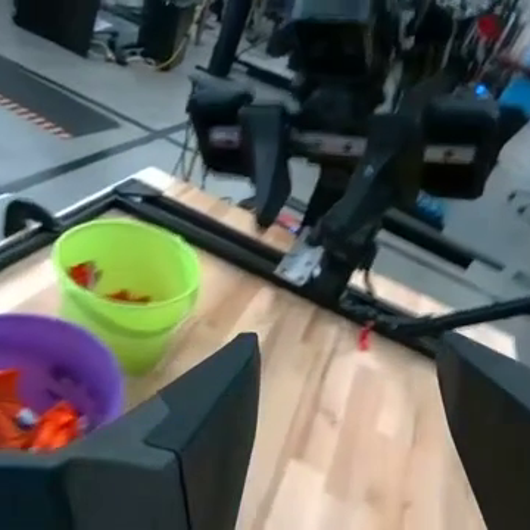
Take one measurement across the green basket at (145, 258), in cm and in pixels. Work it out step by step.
Real span: about 15.2 cm
Edges: (68, 231), (177, 326)
Apparent span = sqrt((177 - 68)^2 + (326 - 231)^2) = 145 px
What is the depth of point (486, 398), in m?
0.082
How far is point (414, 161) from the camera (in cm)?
27.4
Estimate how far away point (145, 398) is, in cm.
50.3
